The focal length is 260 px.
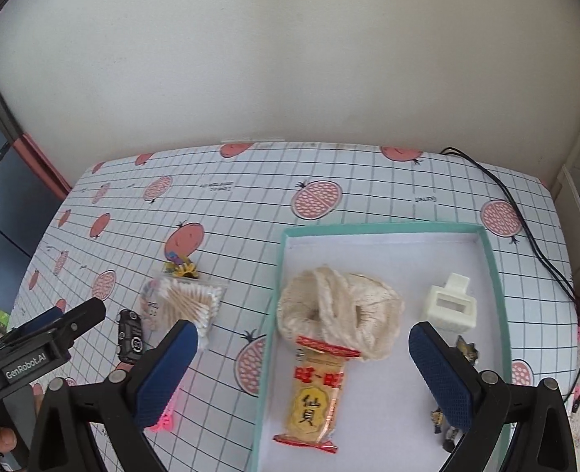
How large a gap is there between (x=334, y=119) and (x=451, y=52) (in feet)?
0.84

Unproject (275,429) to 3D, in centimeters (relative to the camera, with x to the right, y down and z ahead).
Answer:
(-1.5, 18.5, 19.2)

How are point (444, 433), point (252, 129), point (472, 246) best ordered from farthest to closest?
point (252, 129) → point (472, 246) → point (444, 433)

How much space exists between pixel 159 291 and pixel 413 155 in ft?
1.30

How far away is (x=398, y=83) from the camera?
0.34 metres

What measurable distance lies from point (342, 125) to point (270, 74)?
168 mm

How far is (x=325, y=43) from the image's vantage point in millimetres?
328

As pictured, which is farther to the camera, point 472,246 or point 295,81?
point 295,81

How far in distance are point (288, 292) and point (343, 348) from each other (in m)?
0.08

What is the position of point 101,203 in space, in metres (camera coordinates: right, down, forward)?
(-0.494, -0.088, 0.526)

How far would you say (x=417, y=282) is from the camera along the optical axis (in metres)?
0.24

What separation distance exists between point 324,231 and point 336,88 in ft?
0.91

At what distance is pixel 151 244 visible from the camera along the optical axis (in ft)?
1.23

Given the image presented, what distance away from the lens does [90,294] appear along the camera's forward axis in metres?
0.35

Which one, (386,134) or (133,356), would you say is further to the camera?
(386,134)

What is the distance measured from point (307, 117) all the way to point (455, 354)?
1.560 feet

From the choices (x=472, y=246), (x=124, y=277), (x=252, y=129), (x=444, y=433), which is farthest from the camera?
(x=252, y=129)

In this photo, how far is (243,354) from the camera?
24.9 cm

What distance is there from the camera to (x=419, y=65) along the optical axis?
29.0 cm

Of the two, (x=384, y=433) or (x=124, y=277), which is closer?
(x=384, y=433)

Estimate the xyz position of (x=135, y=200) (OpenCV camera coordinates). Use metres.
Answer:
(-0.333, -0.079, 0.472)

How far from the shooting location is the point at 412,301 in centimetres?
22.7

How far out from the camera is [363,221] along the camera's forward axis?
302 mm
